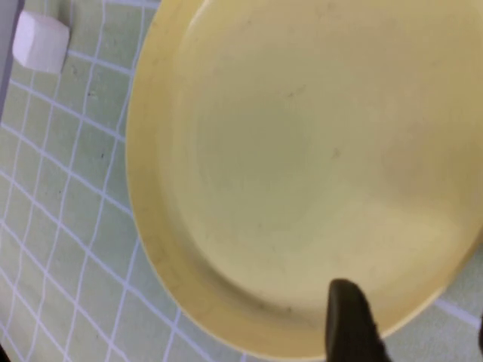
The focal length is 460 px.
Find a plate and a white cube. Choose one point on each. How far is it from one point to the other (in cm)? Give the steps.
Plate: pixel (304, 142), depth: about 19.1 cm
White cube: pixel (41, 41), depth: about 32.4 cm
Difference in the image plane: about 18.7 cm
Depth difference = 32.4 - 19.1 = 13.3 cm
Distance = sqrt(difference in the image plane^2 + depth difference^2) = sqrt(18.7^2 + 13.3^2) = 22.9 cm
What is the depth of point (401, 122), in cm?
16.4
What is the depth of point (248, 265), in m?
0.207
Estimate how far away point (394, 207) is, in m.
0.163
